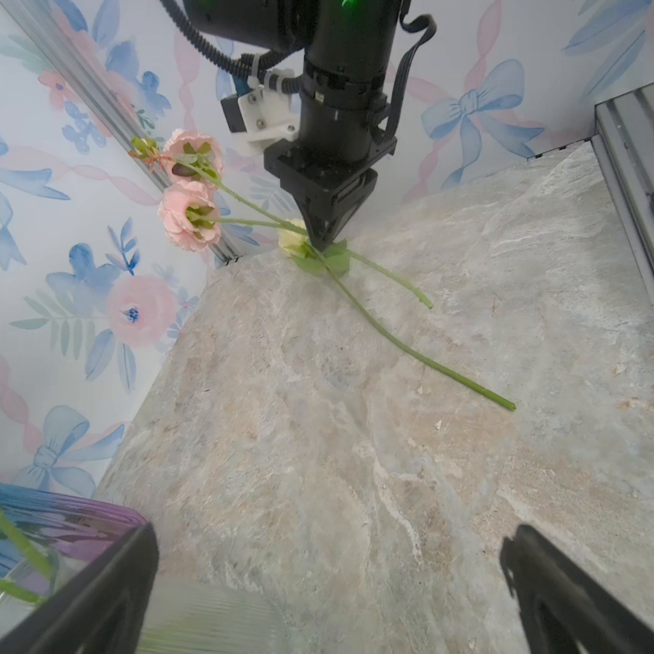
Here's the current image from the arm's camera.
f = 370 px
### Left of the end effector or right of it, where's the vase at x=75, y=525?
Left.

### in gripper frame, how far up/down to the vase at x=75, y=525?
25.2 cm down.

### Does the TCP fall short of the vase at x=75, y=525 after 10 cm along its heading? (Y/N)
Y.

